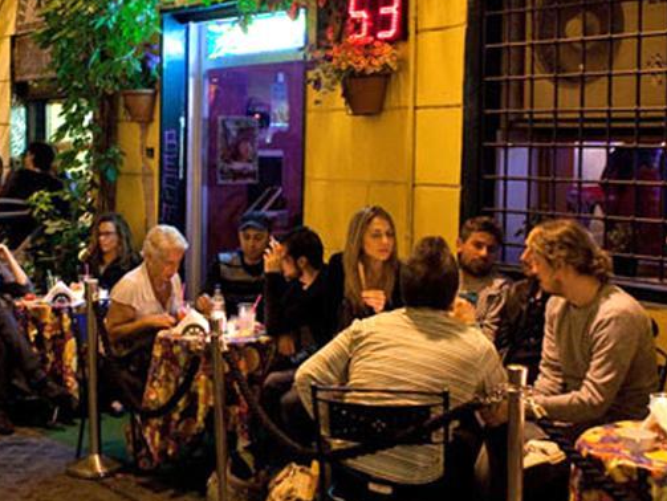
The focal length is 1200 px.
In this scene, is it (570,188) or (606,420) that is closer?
(606,420)

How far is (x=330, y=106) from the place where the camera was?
857cm

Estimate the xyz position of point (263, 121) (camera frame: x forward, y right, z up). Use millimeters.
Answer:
(9823, -577, 1060)

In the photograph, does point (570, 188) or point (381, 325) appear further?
point (570, 188)

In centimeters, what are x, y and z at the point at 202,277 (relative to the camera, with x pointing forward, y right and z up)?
(1062, -117, -24)

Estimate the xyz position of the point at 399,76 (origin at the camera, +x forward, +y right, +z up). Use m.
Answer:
(7.95, 0.43, 1.15)

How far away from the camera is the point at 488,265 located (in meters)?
6.69

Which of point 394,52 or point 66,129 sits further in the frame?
point 66,129

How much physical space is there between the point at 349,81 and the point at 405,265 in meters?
3.38

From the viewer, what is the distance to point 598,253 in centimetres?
516

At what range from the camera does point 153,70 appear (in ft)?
34.1

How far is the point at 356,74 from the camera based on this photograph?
8.01 meters

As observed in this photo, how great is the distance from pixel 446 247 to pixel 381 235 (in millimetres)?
1751

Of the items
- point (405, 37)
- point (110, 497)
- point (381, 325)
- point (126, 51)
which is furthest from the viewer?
point (126, 51)

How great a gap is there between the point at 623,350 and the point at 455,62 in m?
3.05

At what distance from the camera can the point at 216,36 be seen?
33.7 feet

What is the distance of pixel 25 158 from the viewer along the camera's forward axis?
1127cm

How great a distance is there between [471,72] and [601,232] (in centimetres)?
135

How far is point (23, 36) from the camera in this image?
487 inches

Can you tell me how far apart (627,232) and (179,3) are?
4.80 metres

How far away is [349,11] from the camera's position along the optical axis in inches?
324

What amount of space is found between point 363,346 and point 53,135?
7.36 meters

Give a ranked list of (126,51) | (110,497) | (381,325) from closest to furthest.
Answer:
(381,325), (110,497), (126,51)
